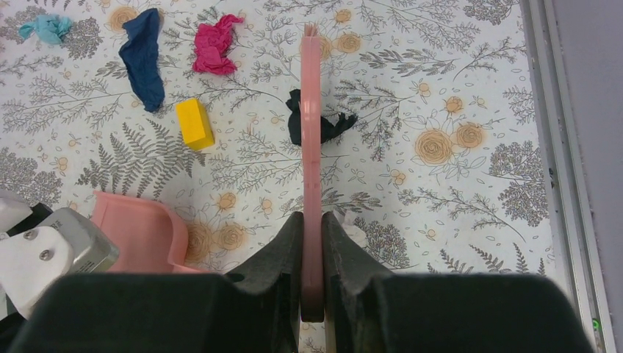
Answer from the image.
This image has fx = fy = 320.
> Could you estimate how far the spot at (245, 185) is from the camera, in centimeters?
approximately 35.2 centimeters
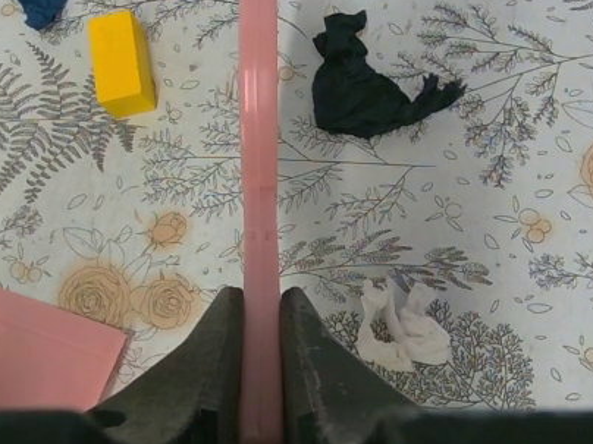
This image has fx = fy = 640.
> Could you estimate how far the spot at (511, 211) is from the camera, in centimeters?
approximately 32.3 centimeters
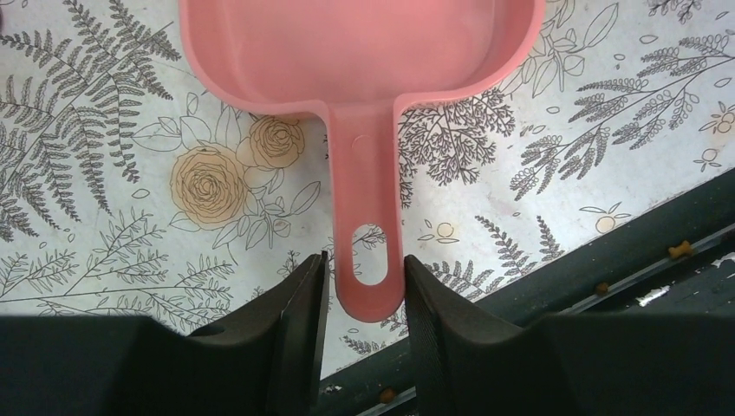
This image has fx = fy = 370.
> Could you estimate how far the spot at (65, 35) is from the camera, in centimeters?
approximately 17.6 centimeters
